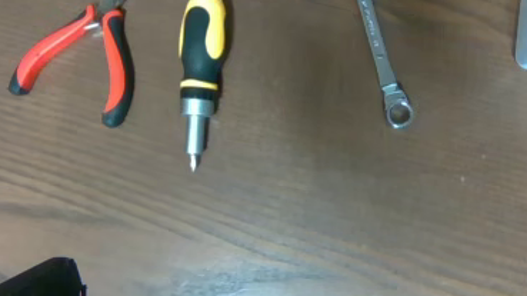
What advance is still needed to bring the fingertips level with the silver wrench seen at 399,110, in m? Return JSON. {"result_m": 0.220}
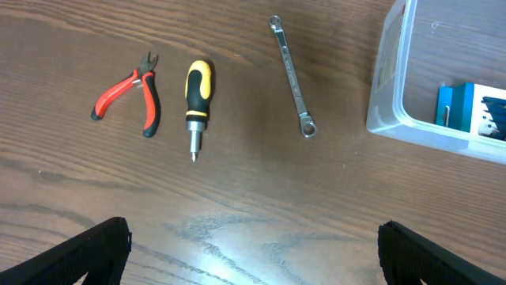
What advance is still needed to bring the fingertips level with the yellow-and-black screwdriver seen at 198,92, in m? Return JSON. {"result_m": 0.224}
